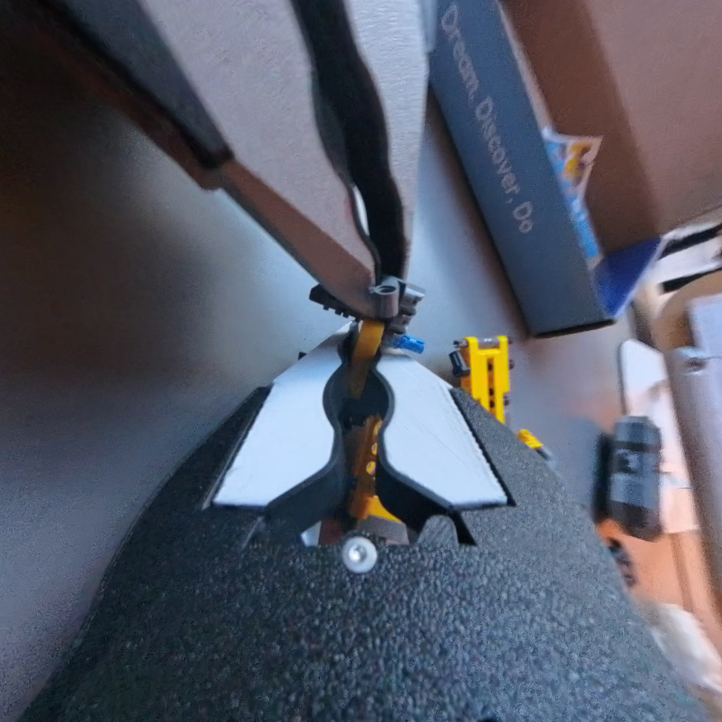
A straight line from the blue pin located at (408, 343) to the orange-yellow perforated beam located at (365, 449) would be 48 millimetres long.
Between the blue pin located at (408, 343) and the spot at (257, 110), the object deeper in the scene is the blue pin located at (408, 343).
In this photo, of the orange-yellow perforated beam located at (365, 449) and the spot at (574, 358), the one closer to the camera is the orange-yellow perforated beam located at (365, 449).
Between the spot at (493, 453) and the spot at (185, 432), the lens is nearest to the spot at (493, 453).
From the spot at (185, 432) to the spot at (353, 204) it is 100 millimetres.
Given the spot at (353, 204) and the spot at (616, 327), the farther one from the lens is the spot at (616, 327).
